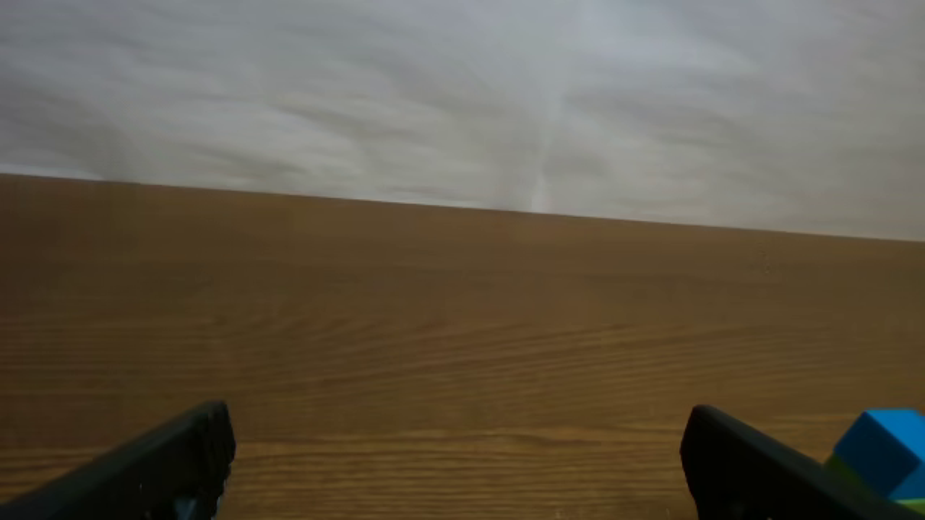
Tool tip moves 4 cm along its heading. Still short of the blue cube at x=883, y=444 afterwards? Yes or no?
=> Yes.
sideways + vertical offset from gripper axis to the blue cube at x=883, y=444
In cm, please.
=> Shift 19.0 cm to the right and 9.4 cm down.
